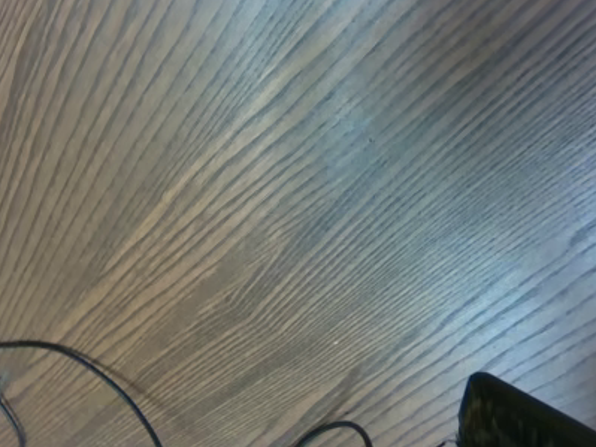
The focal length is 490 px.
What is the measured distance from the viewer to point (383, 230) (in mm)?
278

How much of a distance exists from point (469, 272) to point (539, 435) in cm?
20.7

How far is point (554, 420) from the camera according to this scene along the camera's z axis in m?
0.080

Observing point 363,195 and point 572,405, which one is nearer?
point 363,195

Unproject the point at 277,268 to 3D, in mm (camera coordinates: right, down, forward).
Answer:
(-14, 28, 300)

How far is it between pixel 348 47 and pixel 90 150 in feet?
0.541

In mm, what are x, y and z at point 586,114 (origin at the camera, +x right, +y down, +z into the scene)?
(128, -49, 236)

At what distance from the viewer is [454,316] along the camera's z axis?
0.961 ft

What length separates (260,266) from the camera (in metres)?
0.302

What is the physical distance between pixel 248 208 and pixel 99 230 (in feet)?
0.355

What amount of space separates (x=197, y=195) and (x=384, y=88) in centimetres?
12.1

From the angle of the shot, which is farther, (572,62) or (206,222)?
(206,222)

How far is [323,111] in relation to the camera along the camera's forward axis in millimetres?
254

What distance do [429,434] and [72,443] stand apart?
1.019 feet

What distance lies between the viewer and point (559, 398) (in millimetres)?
304

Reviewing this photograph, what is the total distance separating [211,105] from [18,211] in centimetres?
16.9

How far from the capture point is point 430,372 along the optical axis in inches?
12.33

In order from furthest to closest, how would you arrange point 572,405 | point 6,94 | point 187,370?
1. point 187,370
2. point 572,405
3. point 6,94

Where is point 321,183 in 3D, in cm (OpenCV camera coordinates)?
(1.2, -2.2, 27.1)

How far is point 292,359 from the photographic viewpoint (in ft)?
1.080

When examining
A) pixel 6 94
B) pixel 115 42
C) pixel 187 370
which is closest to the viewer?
pixel 115 42

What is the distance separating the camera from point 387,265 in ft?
0.939
